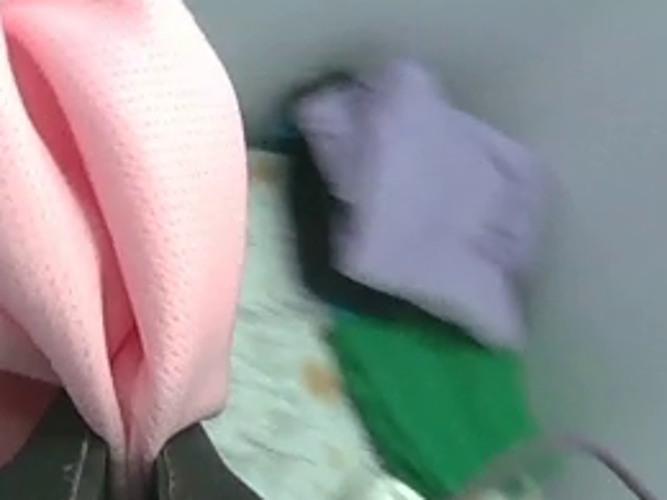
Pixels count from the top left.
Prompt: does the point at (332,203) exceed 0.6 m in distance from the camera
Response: Yes.

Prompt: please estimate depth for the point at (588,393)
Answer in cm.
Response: 99.5

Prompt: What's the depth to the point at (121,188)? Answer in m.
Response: 0.106

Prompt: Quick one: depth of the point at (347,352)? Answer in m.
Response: 0.882

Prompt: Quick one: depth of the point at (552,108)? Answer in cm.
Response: 101.1

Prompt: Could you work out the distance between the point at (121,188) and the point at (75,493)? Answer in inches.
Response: 1.3

